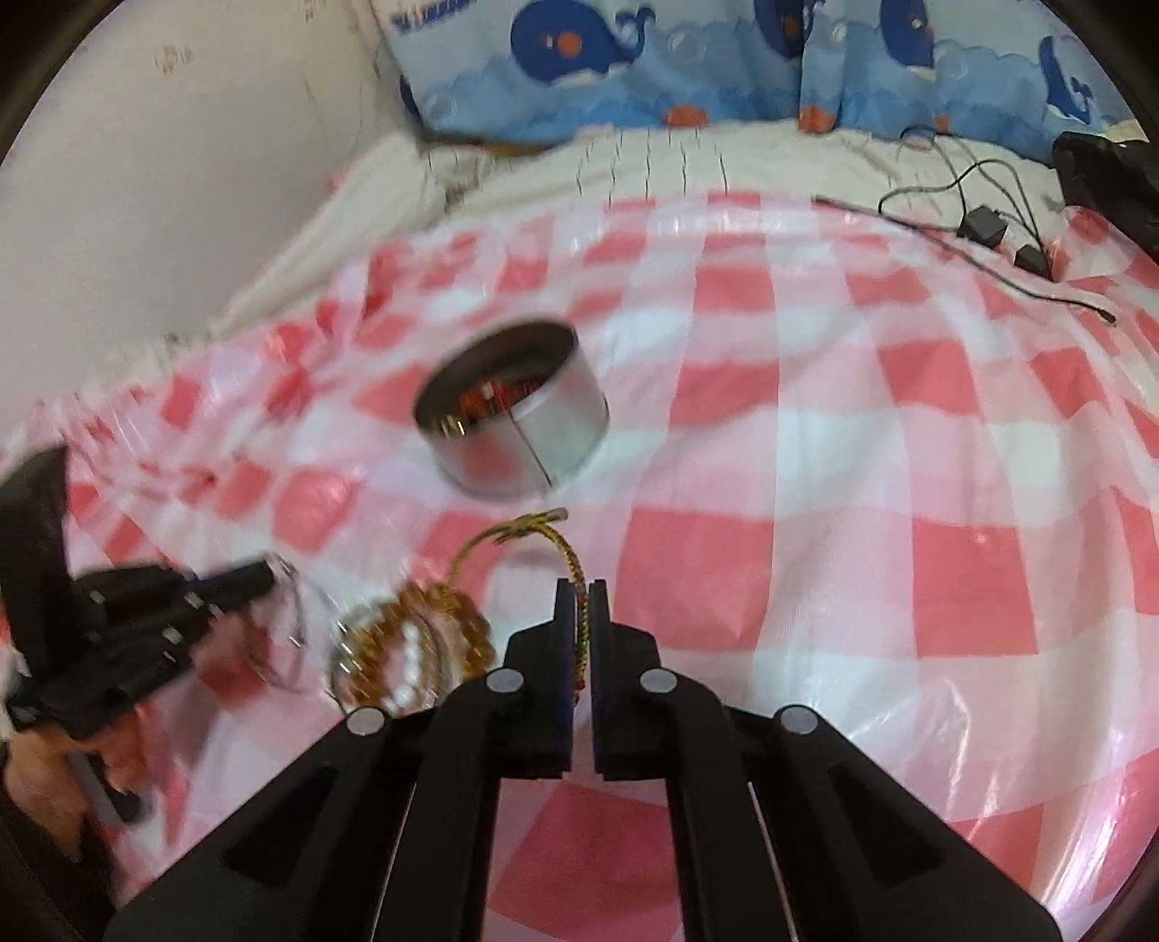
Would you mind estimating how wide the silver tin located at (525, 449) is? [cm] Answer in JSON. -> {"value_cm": 8.8}
